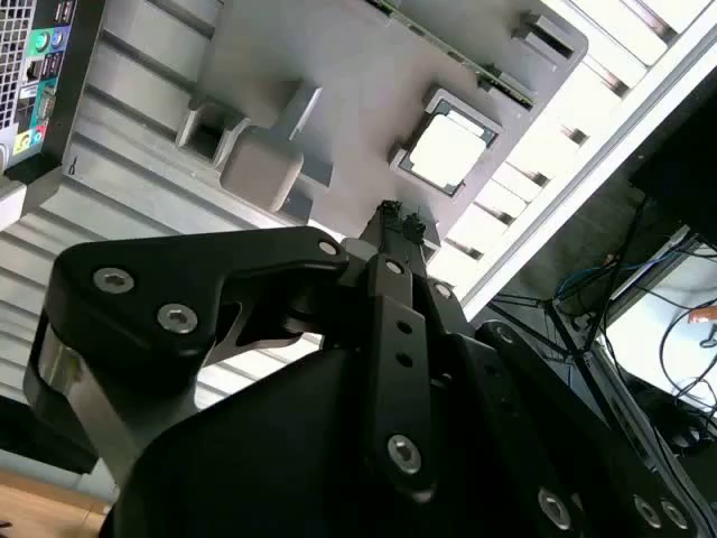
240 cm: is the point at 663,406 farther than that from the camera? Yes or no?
no

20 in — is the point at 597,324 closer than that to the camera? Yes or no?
no

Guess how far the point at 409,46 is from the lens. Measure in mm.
approximately 290 mm

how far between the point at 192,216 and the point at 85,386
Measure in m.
approximately 0.315 m

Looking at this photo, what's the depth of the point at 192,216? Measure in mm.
approximately 367 mm

